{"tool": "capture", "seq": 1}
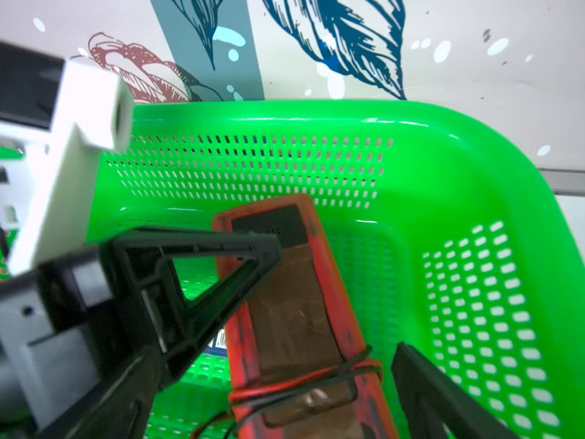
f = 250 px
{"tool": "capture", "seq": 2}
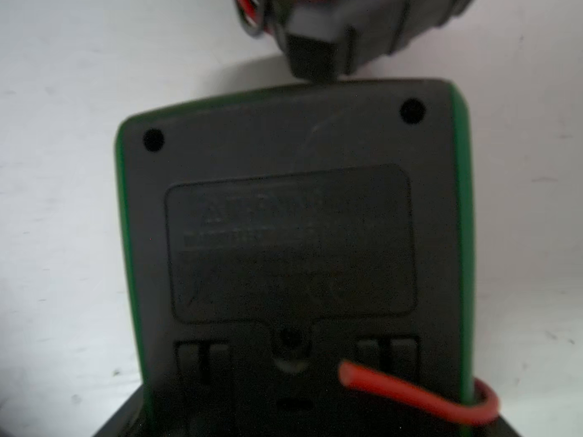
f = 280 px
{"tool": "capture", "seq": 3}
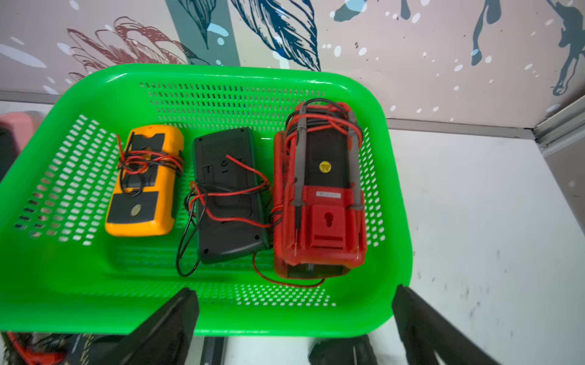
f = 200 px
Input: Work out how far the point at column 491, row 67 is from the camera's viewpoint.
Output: 13.2 inches
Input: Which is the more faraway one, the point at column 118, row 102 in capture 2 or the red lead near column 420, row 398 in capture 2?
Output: The point at column 118, row 102 in capture 2
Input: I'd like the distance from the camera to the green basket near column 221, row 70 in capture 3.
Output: 10.4 inches
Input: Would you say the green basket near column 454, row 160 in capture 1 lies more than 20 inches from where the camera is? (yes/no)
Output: No
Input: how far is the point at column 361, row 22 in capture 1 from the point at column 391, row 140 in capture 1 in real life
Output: 3.9 inches
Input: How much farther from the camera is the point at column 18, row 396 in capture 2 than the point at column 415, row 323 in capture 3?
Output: 1.6 inches
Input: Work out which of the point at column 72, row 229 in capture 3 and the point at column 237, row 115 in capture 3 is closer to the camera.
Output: The point at column 72, row 229 in capture 3
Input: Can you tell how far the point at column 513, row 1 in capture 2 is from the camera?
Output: 3.8 inches
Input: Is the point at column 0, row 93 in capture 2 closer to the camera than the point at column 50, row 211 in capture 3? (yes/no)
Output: Yes
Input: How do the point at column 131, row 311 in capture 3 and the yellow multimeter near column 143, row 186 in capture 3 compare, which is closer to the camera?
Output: The point at column 131, row 311 in capture 3
